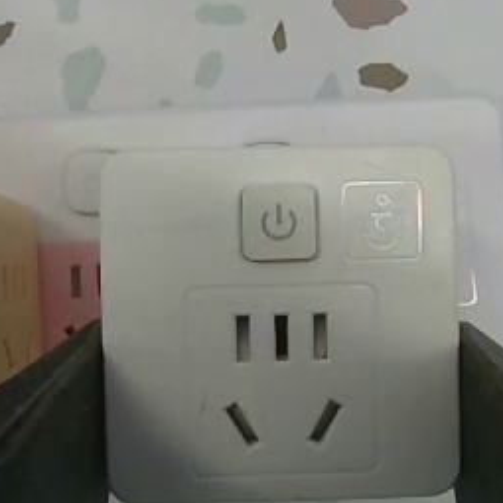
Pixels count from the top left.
Prompt: Would moving the white adapter a bit to the left, as the camera sees it, bring it sideways closer to the power strip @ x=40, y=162?
Response: Yes.

Prompt: Were the photo printed and hung upside down on a wall, which of the white adapter or the power strip would be seen nearer the ceiling?
Response: The white adapter.

Prompt: Would a person facing the camera see the power strip to the right of the white adapter?
Response: Yes.

Prompt: Judging sizes from this photo as if everything were the same distance away, would you underestimate or overestimate the size of the white adapter relative to the power strip?
Response: Overestimate.

Prompt: Using a depth slice that isolates whichever of the white adapter and the power strip is nearer, would the slice exclude the power strip?
Response: Yes.

